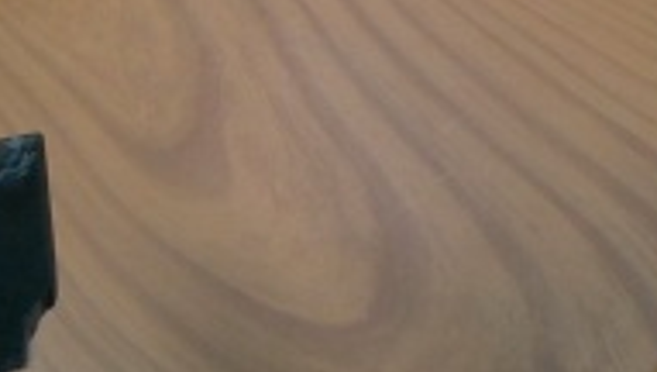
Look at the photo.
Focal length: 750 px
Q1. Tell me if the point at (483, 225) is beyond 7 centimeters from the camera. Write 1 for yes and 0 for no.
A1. 1

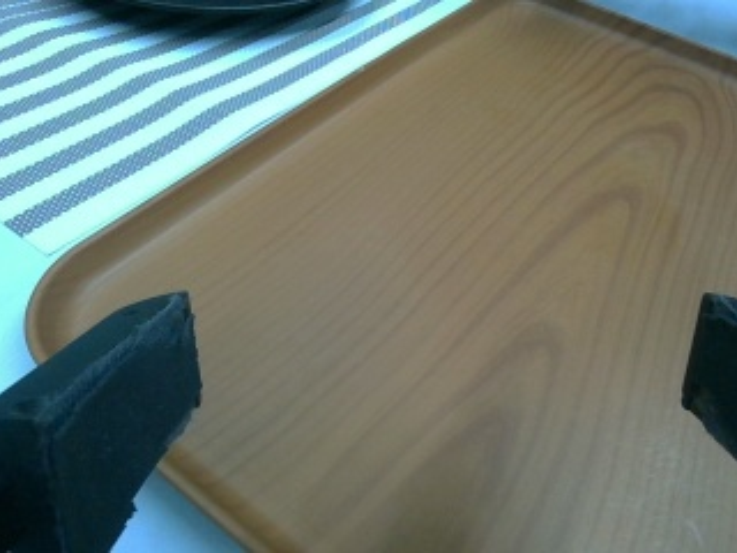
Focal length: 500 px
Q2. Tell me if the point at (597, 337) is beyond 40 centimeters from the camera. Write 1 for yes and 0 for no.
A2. 0

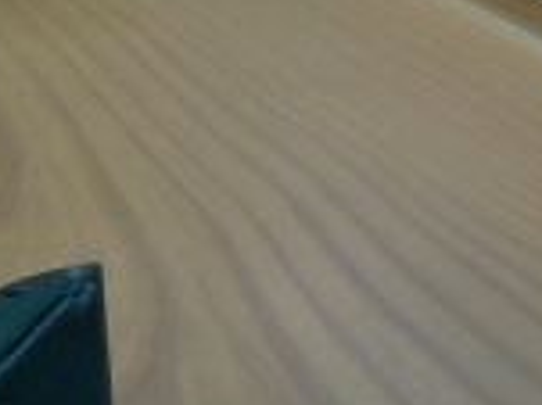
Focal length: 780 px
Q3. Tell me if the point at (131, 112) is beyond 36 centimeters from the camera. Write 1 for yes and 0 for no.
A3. 0

